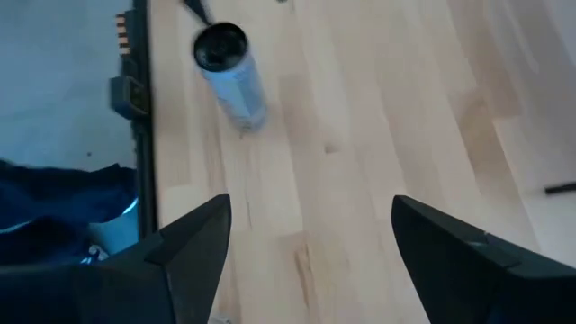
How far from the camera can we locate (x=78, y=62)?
4.813ft

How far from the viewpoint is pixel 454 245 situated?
0.07 meters

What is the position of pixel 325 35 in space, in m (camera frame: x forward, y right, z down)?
(0.447, 0.056, -0.196)

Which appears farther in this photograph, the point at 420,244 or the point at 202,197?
the point at 202,197

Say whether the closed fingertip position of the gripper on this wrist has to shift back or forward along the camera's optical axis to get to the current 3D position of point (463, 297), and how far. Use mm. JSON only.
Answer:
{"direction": "back", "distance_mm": 37}

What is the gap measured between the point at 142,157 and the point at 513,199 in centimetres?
49.6

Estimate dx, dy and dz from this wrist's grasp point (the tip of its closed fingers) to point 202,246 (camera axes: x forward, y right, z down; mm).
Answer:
(-34, -33, 3)

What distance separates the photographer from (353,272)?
0.36 m

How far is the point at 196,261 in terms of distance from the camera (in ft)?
0.24

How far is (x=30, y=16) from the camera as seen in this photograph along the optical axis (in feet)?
5.11

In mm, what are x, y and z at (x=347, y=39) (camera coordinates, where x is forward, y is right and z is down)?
(443, 90, -189)

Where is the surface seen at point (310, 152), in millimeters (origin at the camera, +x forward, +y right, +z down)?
(401, 30, -15)

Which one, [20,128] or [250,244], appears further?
[20,128]

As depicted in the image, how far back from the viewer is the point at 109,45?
148.6 centimetres

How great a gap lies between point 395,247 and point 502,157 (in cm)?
19.1

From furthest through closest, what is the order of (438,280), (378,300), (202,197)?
(202,197), (378,300), (438,280)

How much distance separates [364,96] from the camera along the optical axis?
1.369 ft

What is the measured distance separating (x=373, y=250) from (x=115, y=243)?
1.13 meters

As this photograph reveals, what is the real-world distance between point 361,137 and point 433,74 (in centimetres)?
14.5

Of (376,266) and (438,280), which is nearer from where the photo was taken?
(438,280)

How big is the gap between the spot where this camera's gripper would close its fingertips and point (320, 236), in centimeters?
27.4

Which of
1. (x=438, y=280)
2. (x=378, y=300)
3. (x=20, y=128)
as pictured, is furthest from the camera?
(x=20, y=128)

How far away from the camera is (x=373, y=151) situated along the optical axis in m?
0.40

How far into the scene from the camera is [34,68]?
1.47m

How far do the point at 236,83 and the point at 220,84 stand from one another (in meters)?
0.01

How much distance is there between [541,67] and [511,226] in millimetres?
238

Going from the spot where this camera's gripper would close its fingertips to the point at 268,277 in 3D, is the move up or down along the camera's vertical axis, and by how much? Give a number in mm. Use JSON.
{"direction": "down", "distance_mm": 123}
